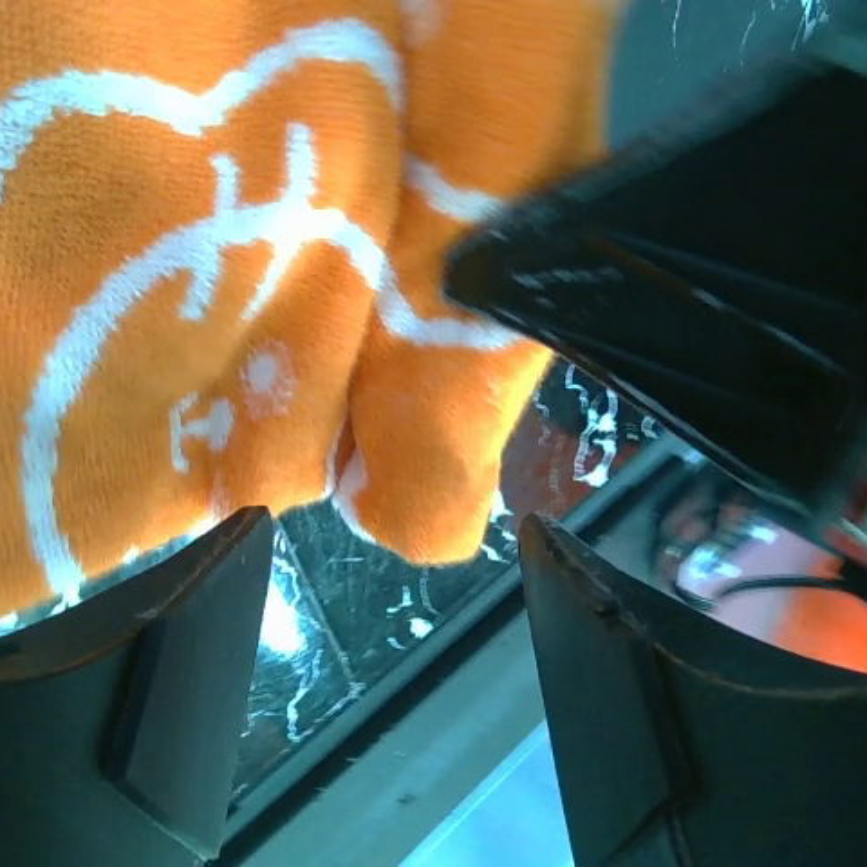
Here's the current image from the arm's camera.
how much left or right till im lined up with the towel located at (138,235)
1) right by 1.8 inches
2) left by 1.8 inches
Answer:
2
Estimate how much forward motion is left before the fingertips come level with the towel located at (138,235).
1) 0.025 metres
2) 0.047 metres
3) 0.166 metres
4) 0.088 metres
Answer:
1
